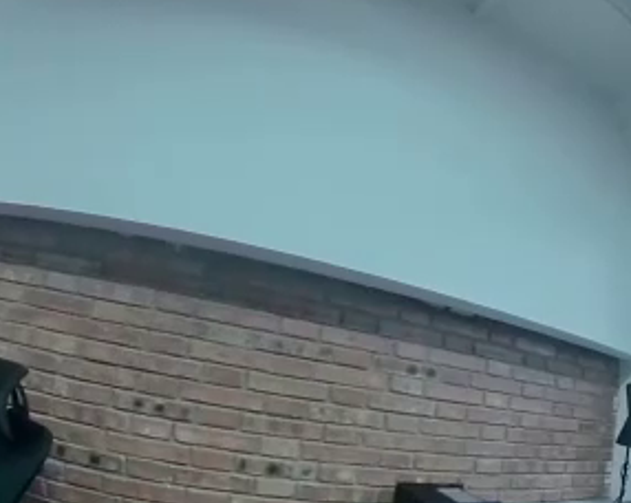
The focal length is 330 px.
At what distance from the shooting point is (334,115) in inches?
43.97

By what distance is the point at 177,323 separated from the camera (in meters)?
0.928

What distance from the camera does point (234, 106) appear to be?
106.7 centimetres

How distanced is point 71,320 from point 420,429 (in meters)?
1.118

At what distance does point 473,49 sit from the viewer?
145.6cm

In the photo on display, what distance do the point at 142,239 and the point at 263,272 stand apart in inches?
15.21

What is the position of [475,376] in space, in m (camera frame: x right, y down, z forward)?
(0.553, 0.413, 1.007)

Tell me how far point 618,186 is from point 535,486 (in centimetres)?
157.6

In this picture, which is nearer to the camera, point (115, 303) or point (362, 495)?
point (362, 495)

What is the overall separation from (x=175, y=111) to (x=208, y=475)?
3.517ft

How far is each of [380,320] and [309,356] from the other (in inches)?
10.04

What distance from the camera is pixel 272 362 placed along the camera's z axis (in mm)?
925

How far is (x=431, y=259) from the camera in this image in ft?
3.214

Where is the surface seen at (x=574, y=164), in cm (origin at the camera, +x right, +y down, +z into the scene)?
(117.2, -48.2, 133.0)

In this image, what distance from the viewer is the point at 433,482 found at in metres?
0.842

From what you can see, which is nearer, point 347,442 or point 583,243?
point 347,442

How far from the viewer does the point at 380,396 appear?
0.932 meters

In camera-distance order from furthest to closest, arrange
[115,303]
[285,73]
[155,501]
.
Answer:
[285,73]
[115,303]
[155,501]

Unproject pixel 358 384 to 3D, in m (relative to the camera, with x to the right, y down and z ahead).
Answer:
(0.125, 0.397, 0.936)

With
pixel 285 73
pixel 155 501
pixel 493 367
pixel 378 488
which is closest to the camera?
pixel 155 501

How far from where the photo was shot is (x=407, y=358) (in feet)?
3.254

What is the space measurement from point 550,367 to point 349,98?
1266mm

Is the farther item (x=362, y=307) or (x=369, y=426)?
(x=362, y=307)
